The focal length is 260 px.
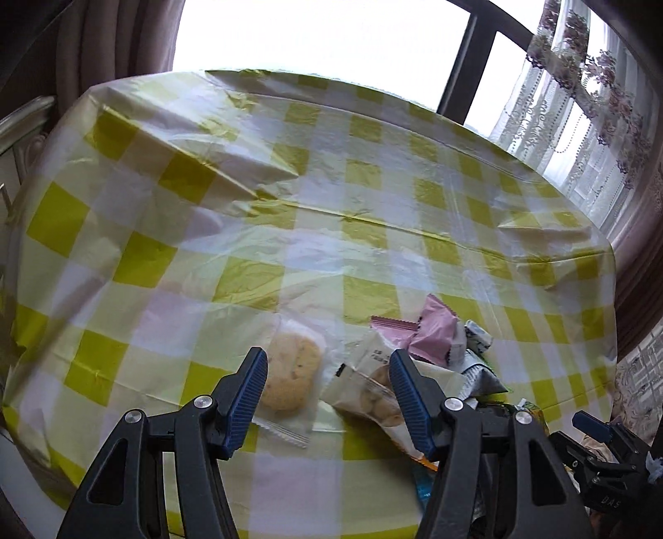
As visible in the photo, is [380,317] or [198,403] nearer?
[198,403]

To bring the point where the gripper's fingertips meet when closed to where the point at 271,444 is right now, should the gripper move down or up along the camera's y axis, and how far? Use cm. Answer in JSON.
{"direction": "down", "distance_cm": 6.5}

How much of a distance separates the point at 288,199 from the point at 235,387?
0.263 metres

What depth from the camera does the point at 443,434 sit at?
0.063m

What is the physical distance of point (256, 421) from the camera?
0.467ft

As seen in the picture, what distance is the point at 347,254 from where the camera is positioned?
0.268 m

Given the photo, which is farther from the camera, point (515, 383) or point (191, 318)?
point (515, 383)

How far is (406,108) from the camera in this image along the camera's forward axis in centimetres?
40.0

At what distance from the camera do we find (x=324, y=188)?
0.326 meters

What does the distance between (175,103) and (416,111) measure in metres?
0.432

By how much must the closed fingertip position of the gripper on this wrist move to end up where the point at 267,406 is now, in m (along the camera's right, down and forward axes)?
(-0.037, 0.041, 0.016)

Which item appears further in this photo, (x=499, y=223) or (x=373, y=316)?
(x=499, y=223)

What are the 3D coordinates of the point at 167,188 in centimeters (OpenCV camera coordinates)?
(-16.7, -10.3, 21.6)

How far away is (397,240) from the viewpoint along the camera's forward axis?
0.995 ft

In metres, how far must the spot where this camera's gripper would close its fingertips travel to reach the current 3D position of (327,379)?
0.056

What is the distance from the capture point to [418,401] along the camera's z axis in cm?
7.8

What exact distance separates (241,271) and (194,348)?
8.4cm

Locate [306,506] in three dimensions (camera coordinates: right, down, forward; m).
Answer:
(-0.013, 0.134, 0.113)

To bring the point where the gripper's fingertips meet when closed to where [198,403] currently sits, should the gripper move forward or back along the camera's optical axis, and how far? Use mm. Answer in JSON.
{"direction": "back", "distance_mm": 58}

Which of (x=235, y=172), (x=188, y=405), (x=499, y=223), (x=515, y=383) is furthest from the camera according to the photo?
(x=499, y=223)

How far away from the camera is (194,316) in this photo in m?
0.182

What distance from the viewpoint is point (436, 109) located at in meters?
0.539

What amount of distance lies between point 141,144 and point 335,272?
0.822 feet

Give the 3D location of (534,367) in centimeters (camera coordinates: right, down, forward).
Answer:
(24.8, 9.7, 22.0)

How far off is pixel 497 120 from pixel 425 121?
1.034 feet

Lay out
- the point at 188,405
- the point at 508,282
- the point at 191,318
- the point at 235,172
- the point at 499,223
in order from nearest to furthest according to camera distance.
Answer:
the point at 188,405 → the point at 191,318 → the point at 235,172 → the point at 508,282 → the point at 499,223

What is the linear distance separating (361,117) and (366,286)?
32.8cm
